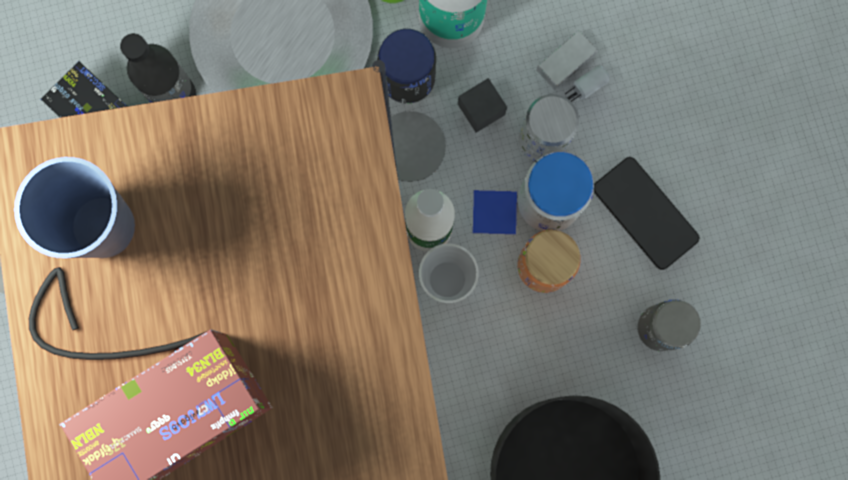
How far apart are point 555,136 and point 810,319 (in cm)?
42.5

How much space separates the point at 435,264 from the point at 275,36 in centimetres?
37.6

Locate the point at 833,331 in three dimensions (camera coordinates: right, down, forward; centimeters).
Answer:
(53.5, 11.9, 157.3)

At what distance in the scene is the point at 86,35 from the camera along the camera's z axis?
1.621 m

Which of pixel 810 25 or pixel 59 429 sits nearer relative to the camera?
pixel 59 429

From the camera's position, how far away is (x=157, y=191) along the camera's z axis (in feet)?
3.104

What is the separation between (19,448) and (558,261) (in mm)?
732

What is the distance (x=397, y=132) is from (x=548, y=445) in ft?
1.492

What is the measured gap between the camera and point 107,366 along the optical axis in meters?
0.929

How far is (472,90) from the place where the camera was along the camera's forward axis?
61.60 inches

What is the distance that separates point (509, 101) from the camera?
1.610 metres

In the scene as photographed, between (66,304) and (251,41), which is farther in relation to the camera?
(251,41)

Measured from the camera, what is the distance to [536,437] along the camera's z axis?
61.05 inches

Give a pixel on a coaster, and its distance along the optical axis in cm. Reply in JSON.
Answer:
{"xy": [417, 145], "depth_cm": 159.9}

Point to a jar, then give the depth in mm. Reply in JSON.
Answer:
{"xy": [408, 65], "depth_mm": 1504}

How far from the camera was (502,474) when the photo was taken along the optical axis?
154.5cm

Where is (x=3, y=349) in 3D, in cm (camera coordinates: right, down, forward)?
(-54.8, 14.3, 156.8)

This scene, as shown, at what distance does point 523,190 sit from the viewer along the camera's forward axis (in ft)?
4.911
